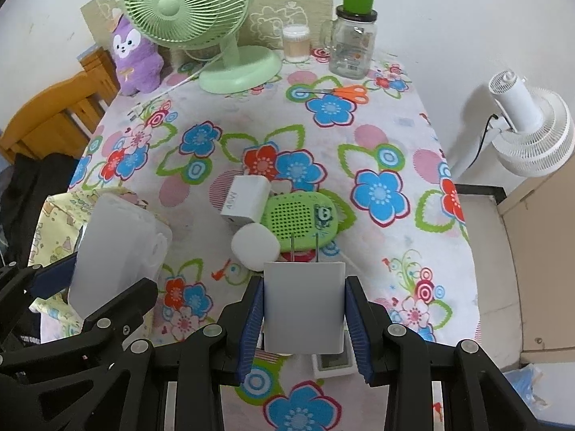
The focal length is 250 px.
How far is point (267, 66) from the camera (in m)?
0.41
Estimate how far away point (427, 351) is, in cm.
6.4
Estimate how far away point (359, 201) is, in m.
0.31
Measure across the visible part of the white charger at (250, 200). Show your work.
Real span ~ 4.9 cm
Opposite edges: (227, 193), (265, 206)
Span in pixels = sqrt((265 - 227)**2 + (206 - 193)**2) = 40 px
